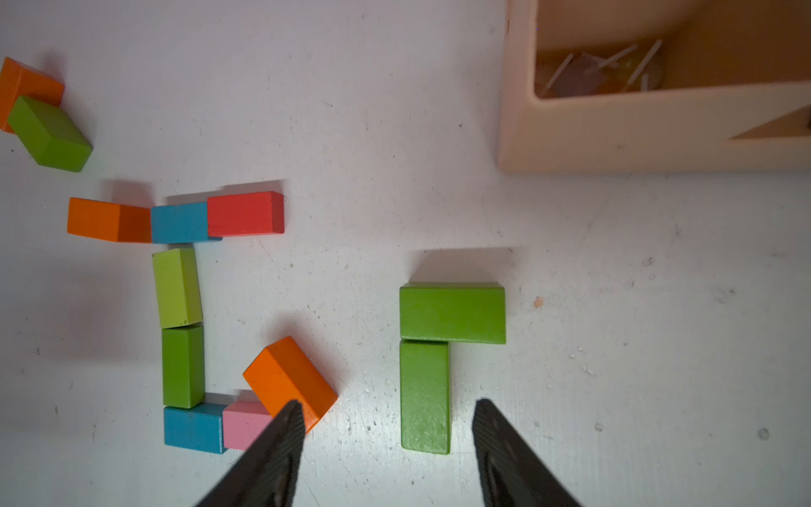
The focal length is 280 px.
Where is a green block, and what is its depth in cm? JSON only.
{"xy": [446, 312], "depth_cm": 16.6}
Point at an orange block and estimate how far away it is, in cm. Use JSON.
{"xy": [283, 377], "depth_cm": 19.4}
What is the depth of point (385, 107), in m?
0.205
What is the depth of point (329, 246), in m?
0.216
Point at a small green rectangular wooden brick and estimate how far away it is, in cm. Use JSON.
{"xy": [423, 356], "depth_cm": 17.0}
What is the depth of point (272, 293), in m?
0.229
